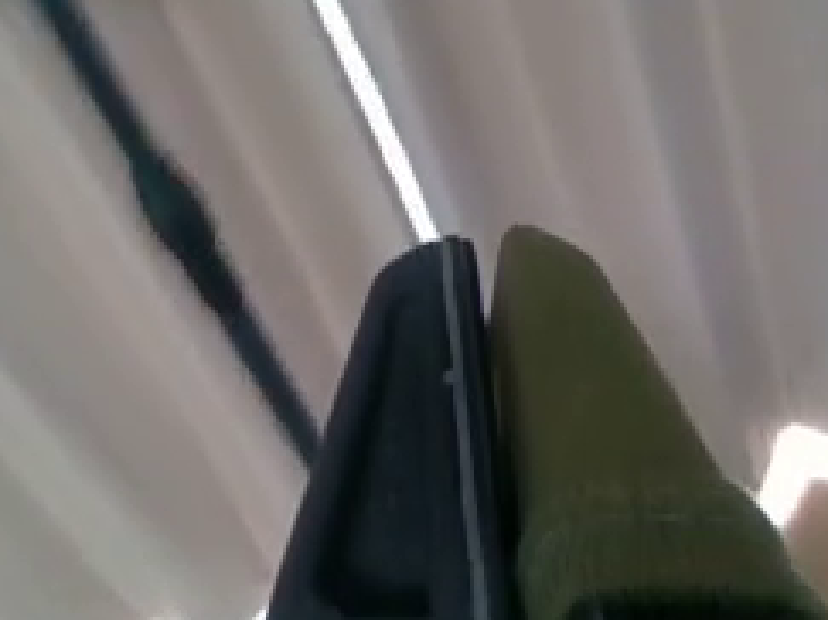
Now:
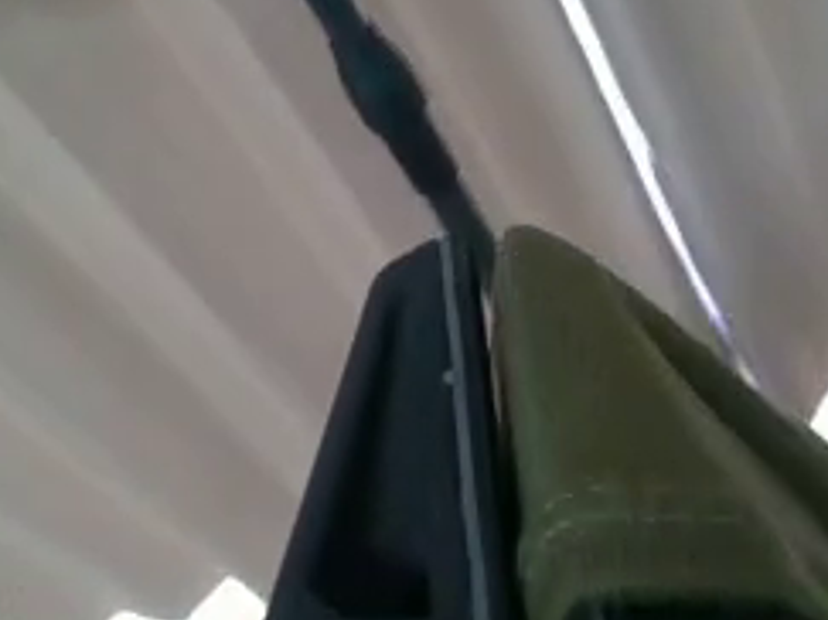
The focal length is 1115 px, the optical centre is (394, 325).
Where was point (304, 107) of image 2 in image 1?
[133, 209]
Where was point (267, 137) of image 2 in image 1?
[95, 234]
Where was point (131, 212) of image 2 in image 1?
out of view
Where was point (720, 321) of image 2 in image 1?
hidden
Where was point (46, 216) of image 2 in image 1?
out of view
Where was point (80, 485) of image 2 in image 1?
out of view
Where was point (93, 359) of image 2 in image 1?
out of view
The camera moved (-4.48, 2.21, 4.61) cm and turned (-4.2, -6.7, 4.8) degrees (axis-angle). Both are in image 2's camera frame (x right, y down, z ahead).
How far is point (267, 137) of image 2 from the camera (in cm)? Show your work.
Match in image 1: (95, 234)
Lens distortion: small
With the camera's turn undone = (95, 234) rotated by (4.2, 6.7, -4.8) degrees = (219, 174)
Parallax in x = 219 - 267 = -48 px
Pixels from centre = 219 - 394 = -175 px
Depth = (focal length * move right - pixels from centre * move ahead) / parallax = (1115 * (-4.48) - (-175) * 4.61) / (-48) = (-4995.2 - (-806.75)) / (-48) = -4188.45 / (-48) = 87.3 cm
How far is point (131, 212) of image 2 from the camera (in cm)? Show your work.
Match in image 1: out of view, so can't triangulate
Depth: about 92.7 cm
